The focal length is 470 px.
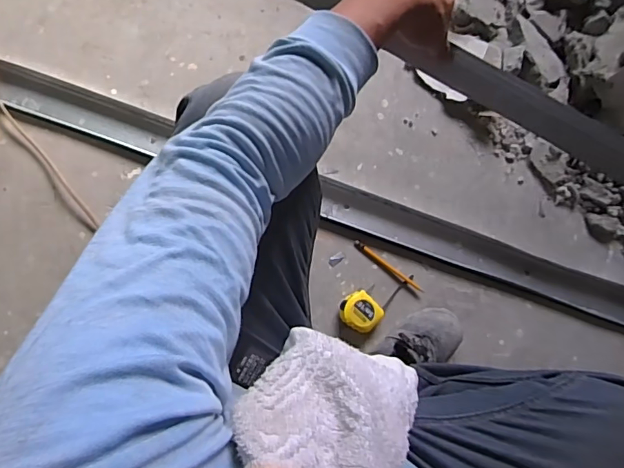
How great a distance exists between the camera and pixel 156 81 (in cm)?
83.9

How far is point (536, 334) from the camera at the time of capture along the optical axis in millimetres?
1000

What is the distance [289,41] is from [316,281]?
56.5cm

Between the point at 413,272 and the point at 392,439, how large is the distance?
2.423 ft

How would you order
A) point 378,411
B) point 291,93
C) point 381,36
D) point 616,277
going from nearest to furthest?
point 378,411 < point 291,93 < point 381,36 < point 616,277

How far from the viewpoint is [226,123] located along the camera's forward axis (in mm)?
336

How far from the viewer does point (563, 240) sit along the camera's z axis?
1030 mm

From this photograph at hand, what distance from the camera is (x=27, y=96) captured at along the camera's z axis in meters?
0.789

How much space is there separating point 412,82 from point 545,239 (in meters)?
0.420

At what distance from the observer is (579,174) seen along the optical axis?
0.988 metres

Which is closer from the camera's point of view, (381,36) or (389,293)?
(381,36)

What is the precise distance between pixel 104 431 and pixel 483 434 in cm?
45.9

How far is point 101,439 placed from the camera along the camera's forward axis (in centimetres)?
15.8

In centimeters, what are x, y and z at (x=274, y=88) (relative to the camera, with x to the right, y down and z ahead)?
(-3.1, -11.1, 35.4)

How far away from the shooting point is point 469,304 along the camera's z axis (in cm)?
98.0

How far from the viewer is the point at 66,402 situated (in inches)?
6.46

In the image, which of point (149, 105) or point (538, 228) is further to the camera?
point (538, 228)

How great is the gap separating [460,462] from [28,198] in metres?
0.770

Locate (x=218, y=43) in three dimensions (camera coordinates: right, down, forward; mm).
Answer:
(-183, -363, 873)

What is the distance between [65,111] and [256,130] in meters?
0.640

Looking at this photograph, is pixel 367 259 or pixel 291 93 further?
pixel 367 259

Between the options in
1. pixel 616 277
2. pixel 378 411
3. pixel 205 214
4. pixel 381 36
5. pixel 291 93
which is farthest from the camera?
pixel 616 277

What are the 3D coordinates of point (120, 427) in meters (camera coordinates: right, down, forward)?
(-0.071, 0.071, 0.163)
